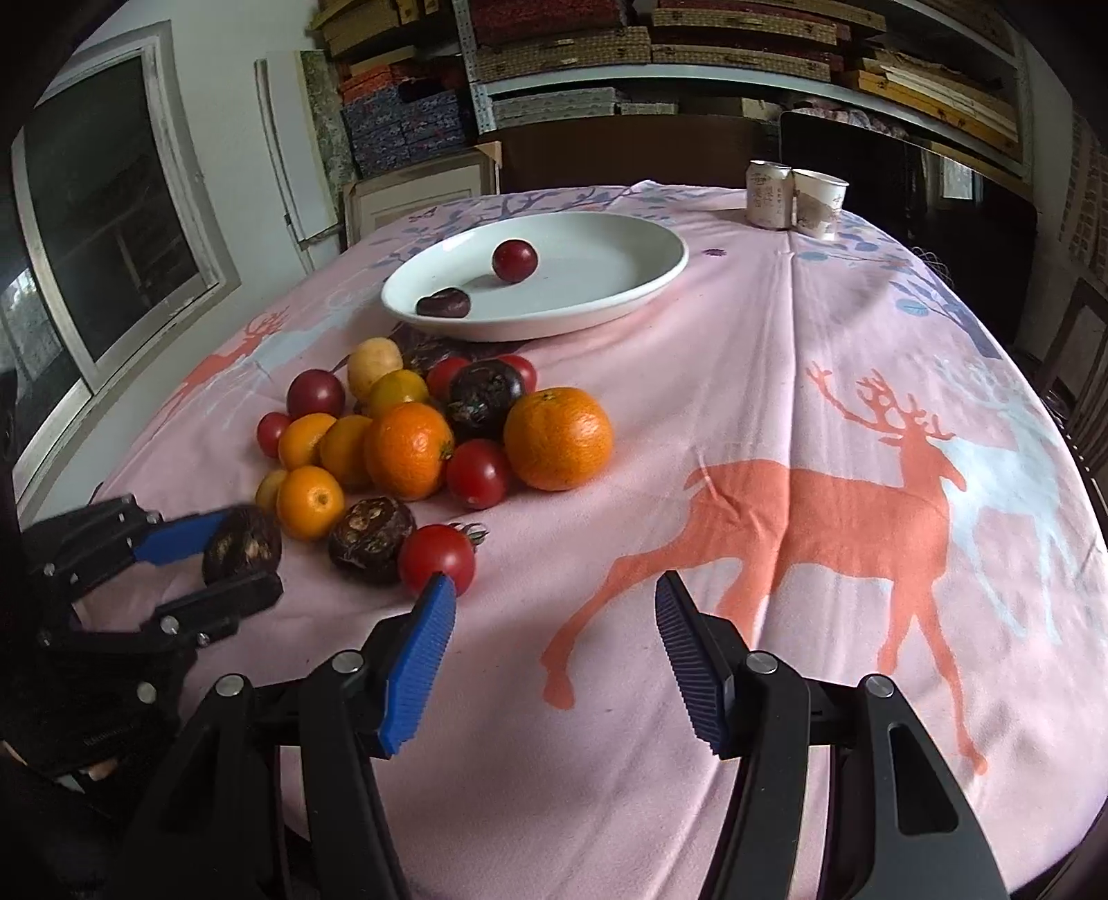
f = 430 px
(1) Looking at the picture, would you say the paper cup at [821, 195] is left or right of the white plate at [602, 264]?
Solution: right
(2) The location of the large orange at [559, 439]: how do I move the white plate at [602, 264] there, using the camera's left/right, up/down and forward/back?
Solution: left 4.0 centimeters / down 17.7 centimeters / back 18.7 centimeters
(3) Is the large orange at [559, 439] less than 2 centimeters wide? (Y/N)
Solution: N
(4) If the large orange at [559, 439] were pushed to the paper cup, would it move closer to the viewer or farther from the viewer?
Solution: farther
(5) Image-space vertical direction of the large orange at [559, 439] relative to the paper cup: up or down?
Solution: down
